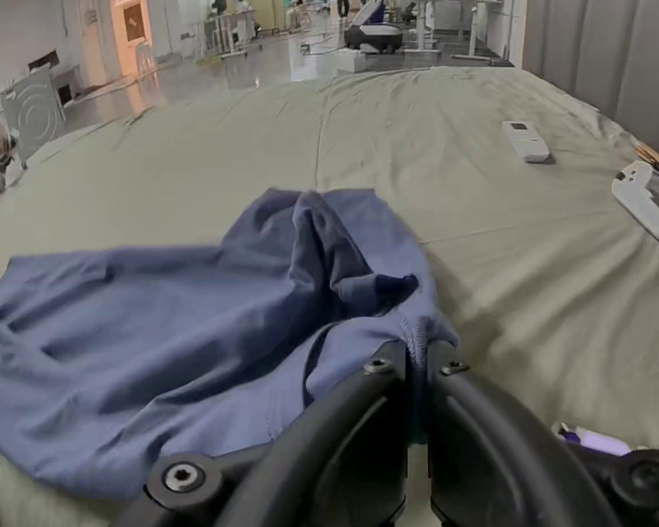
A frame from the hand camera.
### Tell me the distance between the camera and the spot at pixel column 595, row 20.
377 millimeters

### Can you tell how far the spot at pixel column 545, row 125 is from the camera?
465 millimeters

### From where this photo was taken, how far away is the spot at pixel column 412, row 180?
400 millimeters

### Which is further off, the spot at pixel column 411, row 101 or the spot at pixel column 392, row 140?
the spot at pixel column 411, row 101

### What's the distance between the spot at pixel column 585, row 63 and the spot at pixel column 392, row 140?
518 millimeters

